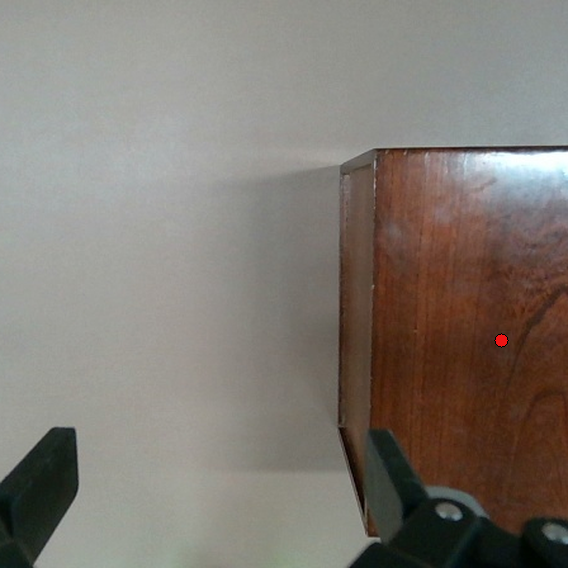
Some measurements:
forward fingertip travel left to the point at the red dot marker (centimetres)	24.5
